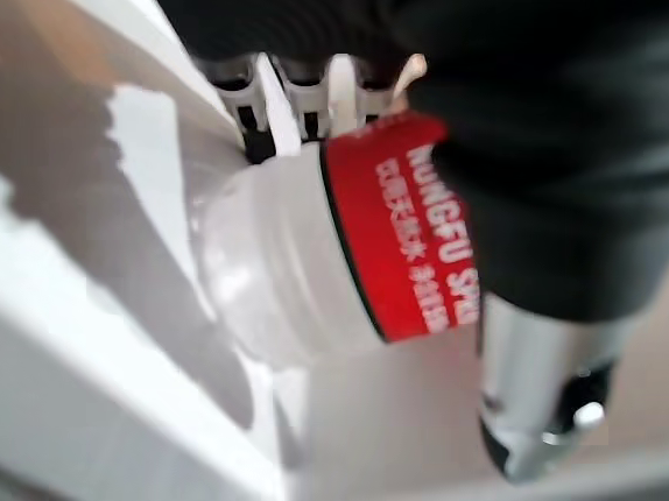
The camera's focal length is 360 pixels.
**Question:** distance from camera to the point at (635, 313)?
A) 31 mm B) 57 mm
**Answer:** B)

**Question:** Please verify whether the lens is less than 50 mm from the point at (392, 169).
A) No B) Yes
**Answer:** A)

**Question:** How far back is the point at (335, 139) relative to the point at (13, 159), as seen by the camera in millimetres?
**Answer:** 32 mm

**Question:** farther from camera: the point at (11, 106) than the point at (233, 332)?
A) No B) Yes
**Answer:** A)

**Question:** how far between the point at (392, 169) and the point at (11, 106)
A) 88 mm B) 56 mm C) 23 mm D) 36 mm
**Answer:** A)

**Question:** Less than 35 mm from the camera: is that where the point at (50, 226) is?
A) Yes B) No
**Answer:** B)

